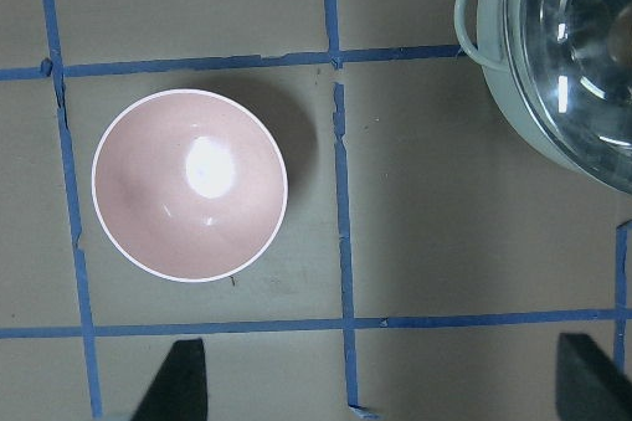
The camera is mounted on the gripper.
Looking at this frame, should the TCP go left to align with the pink bowl located at (189,180)?
yes
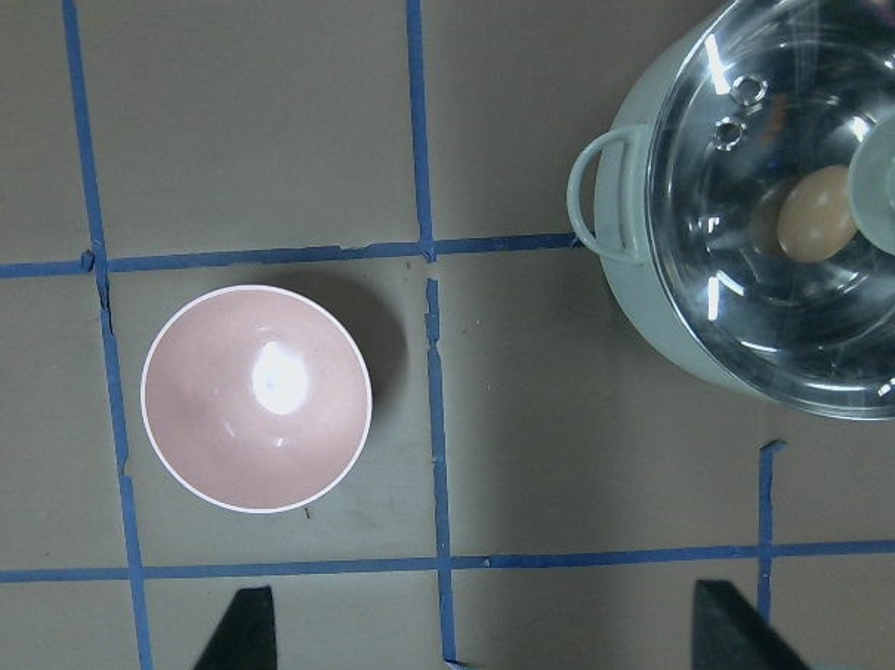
Looking at this frame, should the TCP go left to align with the pink bowl located at (255,392)?
yes
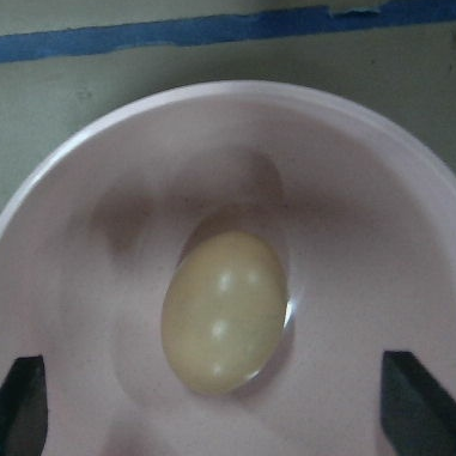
Looking at this frame, should the TCP go left to align with the pink bowl located at (380,235)?
no
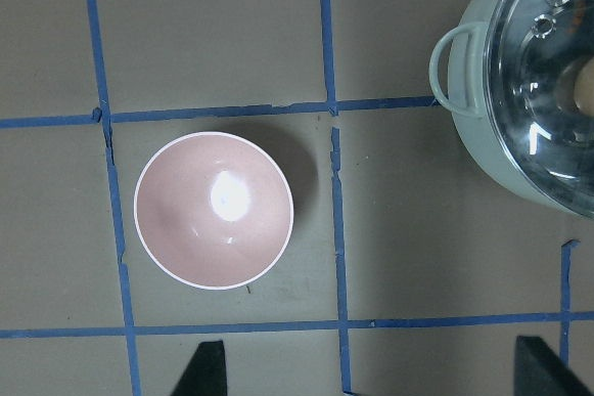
Looking at this frame, should the TCP go left to align with the pink bowl located at (215,201)?
yes
